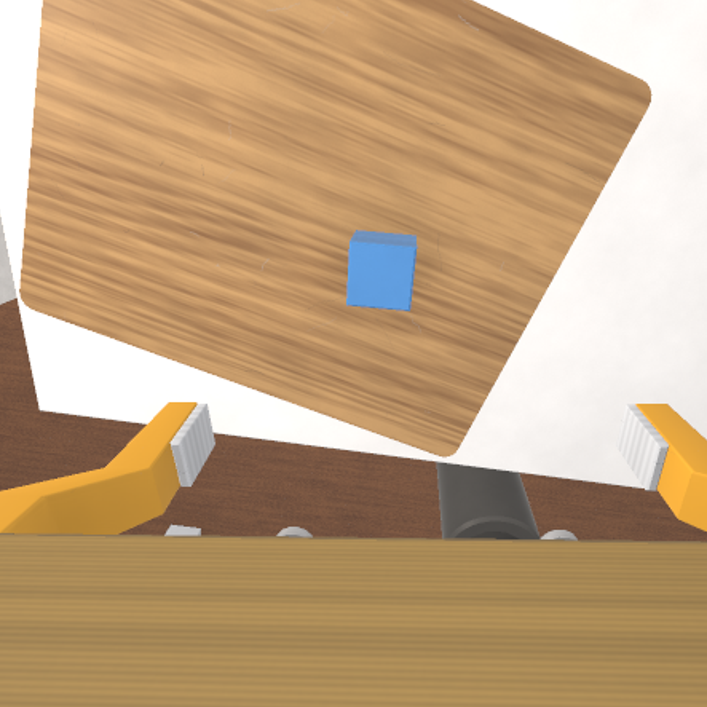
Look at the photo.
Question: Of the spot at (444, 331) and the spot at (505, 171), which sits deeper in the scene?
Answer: The spot at (444, 331)

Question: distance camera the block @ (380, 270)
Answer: About 31 centimeters

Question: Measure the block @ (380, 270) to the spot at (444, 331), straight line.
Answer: About 9 centimeters

